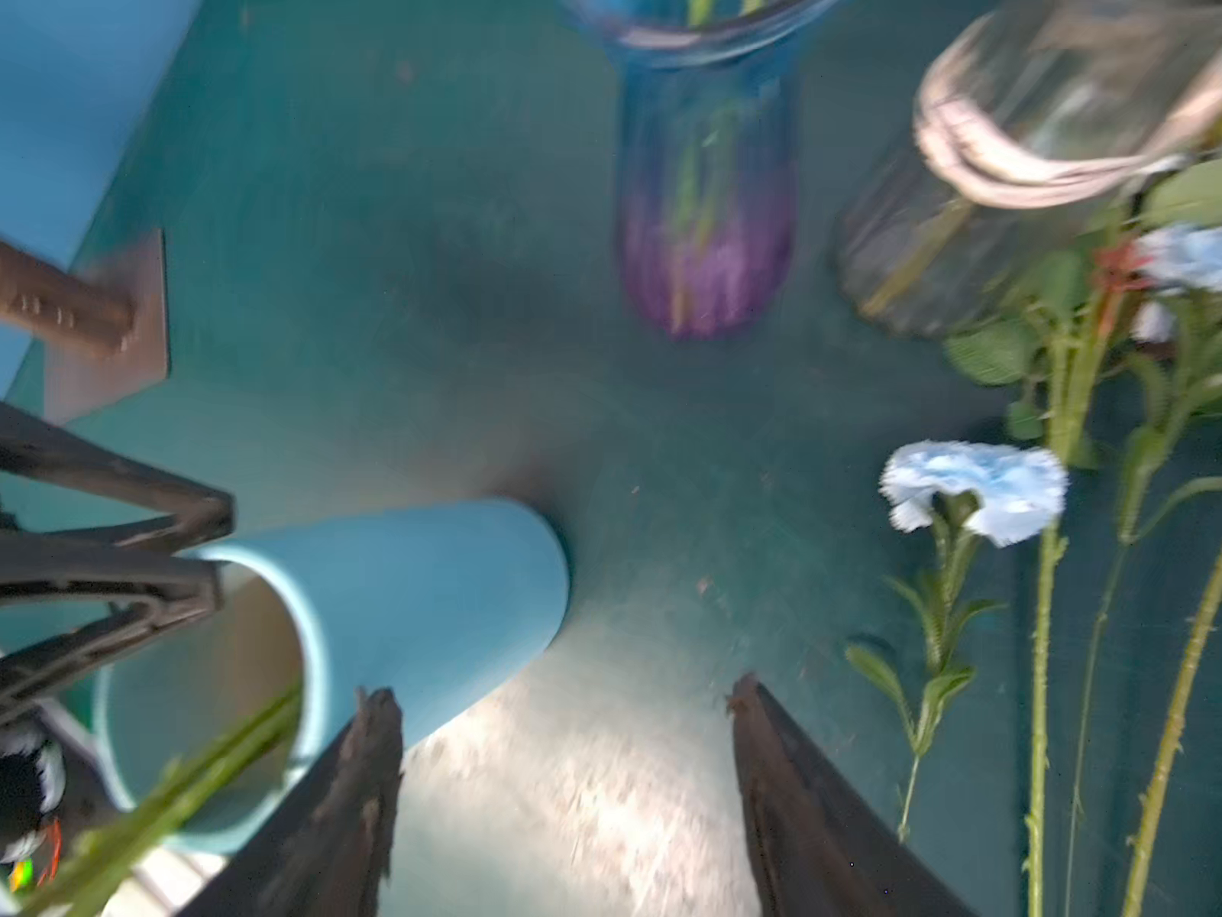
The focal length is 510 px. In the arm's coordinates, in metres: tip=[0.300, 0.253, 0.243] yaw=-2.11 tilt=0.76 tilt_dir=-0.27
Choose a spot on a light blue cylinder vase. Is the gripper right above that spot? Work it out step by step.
Light blue cylinder vase: at (425, 600)
Spot straight below the gripper: (650, 628)
Error right in the image ≈ -0.062 m
Error up in the image ≈ 0.019 m
Image right, in the arm's axes = (cos(yaw), sin(yaw)) = (cos(-2.11), sin(-2.11)) = (-0.513, -0.858)
Image up, in the arm's axes = (-sin(yaw), cos(yaw)) = (0.858, -0.513)
Move = error right × image right + error up × image up = -0.062 × (-0.513, -0.858) + 0.019 × (0.858, -0.513) = (0.048, 0.043) m
New position = tip + move = (0.300, 0.253) + (0.048, 0.043) = (0.348, 0.296) m
Distance to move = √(0.048² + 0.043²) = 0.064 m
Lined up (within 0.02 m)? 0.064 ≥ 0.02, so no
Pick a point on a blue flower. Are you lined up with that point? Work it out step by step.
Blue flower: at (1015, 479)
Spot straight below the gripper: (650, 628)
Error right in the image ≈ 0.176 m
Error up in the image ≈ 0.070 m
Image right, in the arm's axes = (cos(yaw), sin(yaw)) = (cos(-2.11), sin(-2.11)) = (-0.513, -0.858)
Image up, in the arm's axes = (-sin(yaw), cos(yaw)) = (0.858, -0.513)
Move = error right × image right + error up × image up = 0.176 × (-0.513, -0.858) + 0.070 × (0.858, -0.513) = (-0.030, -0.187) m
New position = tip + move = (0.300, 0.253) + (-0.030, -0.187) = (0.270, 0.066) m
Distance to move = √((-0.030)² + (-0.187)²) = 0.189 m
Lined up (within 0.02 m)? 0.189 ≥ 0.02, so no
